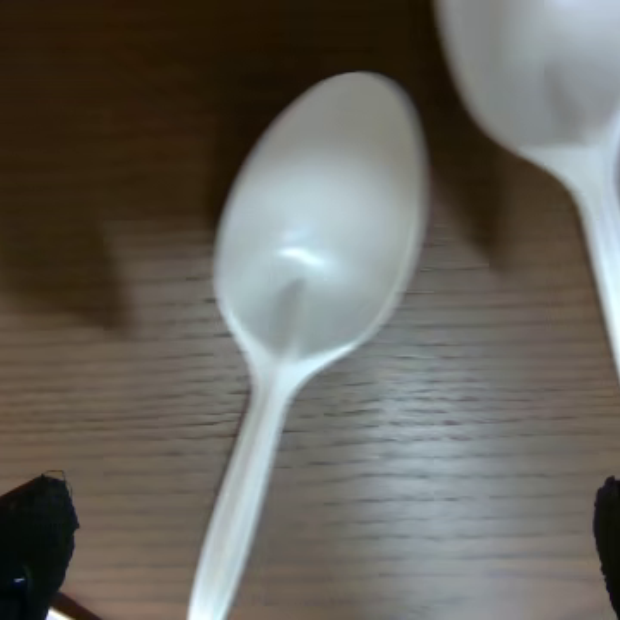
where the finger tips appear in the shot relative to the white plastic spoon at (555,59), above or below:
below
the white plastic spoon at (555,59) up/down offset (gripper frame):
6.9 cm up
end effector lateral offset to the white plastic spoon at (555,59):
4.2 cm to the right
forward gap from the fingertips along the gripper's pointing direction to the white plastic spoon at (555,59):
4.0 cm
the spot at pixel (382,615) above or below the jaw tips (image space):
below
